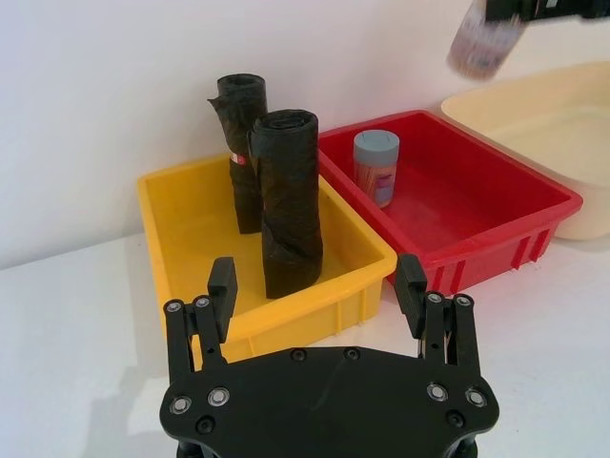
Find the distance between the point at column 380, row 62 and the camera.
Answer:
0.450 m
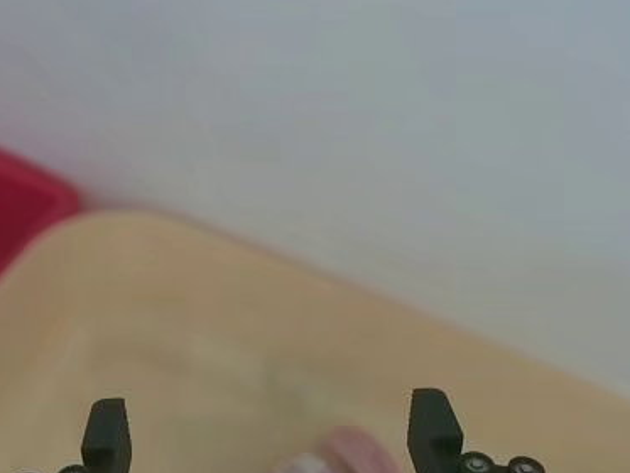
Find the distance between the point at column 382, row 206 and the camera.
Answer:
0.296 m
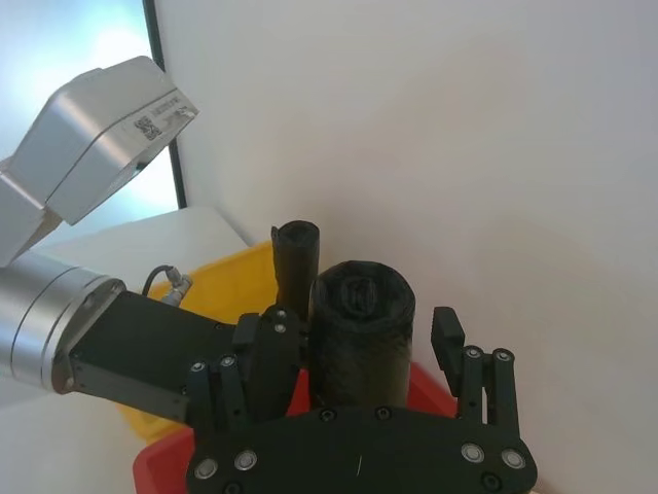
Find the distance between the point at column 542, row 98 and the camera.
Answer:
0.226 m
